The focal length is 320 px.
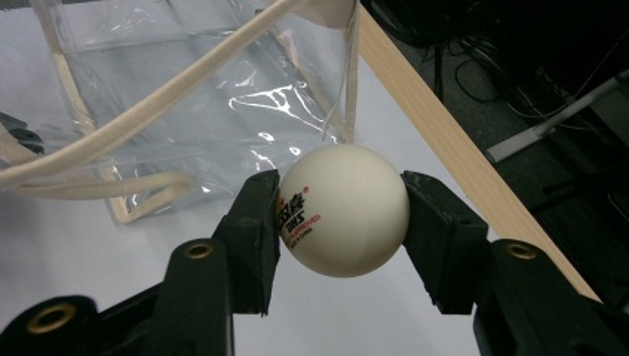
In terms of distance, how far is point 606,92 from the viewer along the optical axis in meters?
1.201

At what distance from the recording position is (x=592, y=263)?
1.221 m

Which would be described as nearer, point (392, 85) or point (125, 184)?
point (125, 184)

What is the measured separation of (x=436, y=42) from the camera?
157.5 cm

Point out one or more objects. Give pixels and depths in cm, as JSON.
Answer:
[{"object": "ping-pong ball", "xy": [341, 208], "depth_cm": 8.1}]

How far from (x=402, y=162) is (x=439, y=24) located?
4.616 ft

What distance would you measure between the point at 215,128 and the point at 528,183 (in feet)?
4.591

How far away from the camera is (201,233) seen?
11.32 inches

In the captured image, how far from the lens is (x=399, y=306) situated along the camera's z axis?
1.000ft

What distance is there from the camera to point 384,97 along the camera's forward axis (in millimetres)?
430

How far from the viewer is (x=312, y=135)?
37.0 cm

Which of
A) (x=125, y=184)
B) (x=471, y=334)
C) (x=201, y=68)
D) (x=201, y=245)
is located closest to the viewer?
(x=201, y=245)

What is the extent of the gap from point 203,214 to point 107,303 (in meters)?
0.099

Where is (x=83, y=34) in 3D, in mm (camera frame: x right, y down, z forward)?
(-246, -152, 341)

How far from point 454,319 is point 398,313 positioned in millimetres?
60

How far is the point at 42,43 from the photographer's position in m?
0.327

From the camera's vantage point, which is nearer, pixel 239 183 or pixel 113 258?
pixel 113 258

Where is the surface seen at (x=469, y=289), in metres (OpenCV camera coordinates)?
(0.036, 0.026, 0.074)
